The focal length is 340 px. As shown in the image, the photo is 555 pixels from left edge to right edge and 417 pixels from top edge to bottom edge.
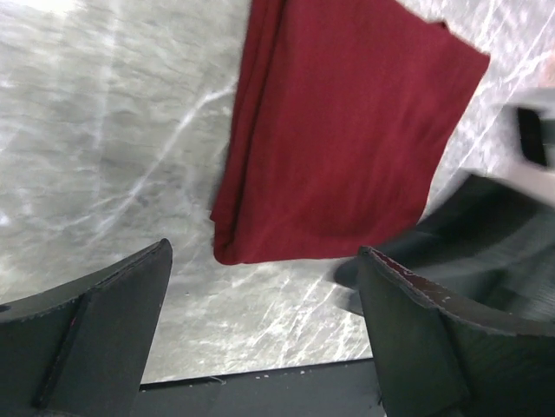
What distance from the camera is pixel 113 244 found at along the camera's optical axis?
8.37 inches

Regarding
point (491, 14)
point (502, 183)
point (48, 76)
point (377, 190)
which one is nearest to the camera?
point (48, 76)

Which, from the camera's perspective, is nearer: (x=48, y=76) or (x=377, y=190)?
(x=48, y=76)

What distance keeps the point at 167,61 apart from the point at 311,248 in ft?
0.571

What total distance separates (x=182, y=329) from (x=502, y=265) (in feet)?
0.729

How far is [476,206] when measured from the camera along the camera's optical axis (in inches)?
8.31

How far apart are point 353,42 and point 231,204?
14.4 centimetres

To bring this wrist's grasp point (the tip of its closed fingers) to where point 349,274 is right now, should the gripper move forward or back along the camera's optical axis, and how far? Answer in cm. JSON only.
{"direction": "forward", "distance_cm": 6.1}

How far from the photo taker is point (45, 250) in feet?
0.631

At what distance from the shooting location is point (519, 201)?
0.202 meters

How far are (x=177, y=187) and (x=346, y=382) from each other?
1.190ft

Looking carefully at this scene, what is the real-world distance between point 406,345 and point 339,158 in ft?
0.626

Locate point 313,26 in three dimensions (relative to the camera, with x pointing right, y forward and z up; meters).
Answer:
(0.024, 0.218, 0.119)

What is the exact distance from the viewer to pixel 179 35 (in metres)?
0.191

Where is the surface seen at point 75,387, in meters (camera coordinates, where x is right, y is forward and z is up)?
(-0.048, 0.080, -0.042)

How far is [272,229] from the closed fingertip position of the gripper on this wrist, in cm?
10.2

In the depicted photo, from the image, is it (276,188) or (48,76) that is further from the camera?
(276,188)

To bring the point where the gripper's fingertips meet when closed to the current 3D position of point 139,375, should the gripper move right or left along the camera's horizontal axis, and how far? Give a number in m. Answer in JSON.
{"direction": "left", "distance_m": 0.042}

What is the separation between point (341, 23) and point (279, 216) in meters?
0.140

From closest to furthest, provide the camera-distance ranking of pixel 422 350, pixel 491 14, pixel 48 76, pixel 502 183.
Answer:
pixel 422 350, pixel 48 76, pixel 502 183, pixel 491 14

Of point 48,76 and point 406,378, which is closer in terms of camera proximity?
point 406,378

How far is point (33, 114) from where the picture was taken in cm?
16.7

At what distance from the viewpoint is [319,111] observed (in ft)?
0.798

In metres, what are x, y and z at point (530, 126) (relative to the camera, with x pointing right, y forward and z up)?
(0.158, 0.209, 0.052)

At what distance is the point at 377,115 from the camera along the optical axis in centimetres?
27.2

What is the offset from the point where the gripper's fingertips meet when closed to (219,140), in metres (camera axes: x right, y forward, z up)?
(-0.032, 0.078, 0.065)

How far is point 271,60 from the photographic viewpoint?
8.58 inches
